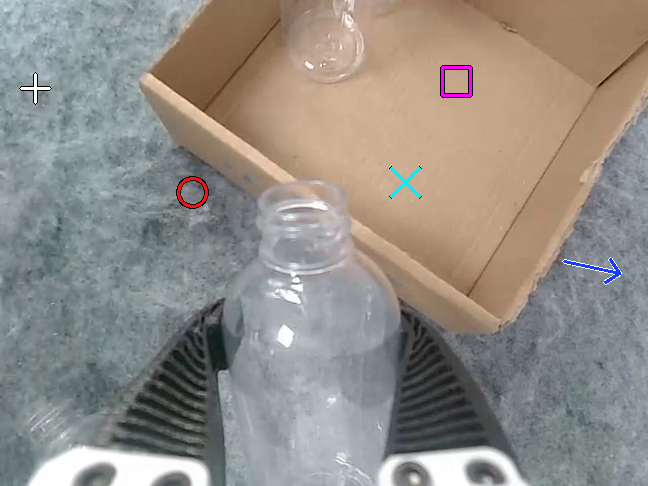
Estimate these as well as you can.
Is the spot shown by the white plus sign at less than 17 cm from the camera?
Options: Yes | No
No
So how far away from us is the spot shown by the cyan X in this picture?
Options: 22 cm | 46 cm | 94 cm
22 cm
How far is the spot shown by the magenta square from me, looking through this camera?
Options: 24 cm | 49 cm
24 cm
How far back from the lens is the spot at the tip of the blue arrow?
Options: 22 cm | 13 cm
22 cm
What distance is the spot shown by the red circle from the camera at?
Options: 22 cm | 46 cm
22 cm
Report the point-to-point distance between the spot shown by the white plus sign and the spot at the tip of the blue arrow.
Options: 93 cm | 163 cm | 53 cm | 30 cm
30 cm
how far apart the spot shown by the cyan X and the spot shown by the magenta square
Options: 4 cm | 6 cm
6 cm
